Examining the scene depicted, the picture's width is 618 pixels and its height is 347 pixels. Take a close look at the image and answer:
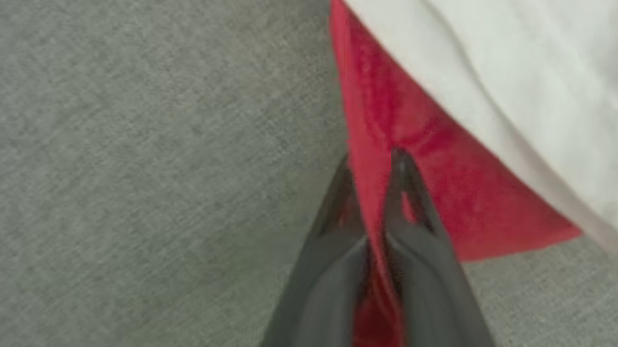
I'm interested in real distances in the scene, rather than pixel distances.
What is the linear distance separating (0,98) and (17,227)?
33mm

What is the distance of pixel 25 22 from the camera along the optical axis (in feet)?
0.38

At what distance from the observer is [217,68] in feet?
0.38

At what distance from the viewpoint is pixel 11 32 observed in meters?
0.12

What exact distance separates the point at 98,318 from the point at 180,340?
22 mm

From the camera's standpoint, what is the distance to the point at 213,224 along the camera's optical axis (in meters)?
0.12

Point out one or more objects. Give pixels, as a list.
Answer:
- garment (419, 176)

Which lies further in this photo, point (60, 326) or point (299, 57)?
point (60, 326)

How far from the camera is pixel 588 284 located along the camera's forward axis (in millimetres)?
124

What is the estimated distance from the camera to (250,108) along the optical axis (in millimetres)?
116

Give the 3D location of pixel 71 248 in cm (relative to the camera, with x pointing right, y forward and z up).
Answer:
(-6.0, 12.8, -1.9)

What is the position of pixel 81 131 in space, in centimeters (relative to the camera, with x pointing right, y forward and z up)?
(-5.5, 12.1, 1.1)

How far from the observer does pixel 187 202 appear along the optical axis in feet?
0.40

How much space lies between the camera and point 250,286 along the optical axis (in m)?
0.13

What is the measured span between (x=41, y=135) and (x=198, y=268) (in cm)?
5.1

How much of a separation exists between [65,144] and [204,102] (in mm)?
36

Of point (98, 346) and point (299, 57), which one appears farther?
point (98, 346)
